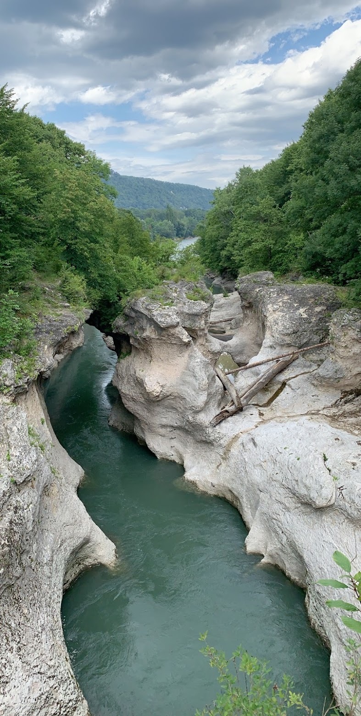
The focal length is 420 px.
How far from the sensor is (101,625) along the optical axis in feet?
34.7

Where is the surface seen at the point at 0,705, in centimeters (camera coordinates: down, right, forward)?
(617, -319, 746)

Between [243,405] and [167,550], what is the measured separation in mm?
6288

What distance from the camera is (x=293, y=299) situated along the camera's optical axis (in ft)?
59.6

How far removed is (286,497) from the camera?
12.1 m

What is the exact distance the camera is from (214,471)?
50.9 ft

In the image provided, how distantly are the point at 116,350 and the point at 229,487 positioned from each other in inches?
469

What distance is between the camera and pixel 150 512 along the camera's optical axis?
14.7 m

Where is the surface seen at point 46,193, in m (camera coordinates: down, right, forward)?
(-6.45, -5.25, 16.48)

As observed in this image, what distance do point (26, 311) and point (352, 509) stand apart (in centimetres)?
1080

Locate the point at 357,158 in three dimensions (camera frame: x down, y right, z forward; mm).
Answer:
(-6428, 5711, 13555)

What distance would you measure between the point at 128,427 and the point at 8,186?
1170 cm

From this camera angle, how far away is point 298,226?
83.6 feet

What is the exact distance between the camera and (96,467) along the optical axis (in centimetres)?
1716

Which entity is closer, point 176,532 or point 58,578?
point 58,578

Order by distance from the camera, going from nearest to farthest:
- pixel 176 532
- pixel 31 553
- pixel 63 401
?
pixel 31 553 < pixel 176 532 < pixel 63 401

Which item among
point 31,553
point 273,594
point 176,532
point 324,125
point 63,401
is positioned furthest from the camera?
point 63,401

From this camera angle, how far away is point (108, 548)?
1236cm

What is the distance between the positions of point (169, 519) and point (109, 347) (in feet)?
44.9

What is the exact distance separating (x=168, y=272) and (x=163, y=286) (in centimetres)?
162

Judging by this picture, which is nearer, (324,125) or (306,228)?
(324,125)

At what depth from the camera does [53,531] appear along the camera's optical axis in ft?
35.0

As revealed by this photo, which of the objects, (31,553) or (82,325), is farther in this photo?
(82,325)
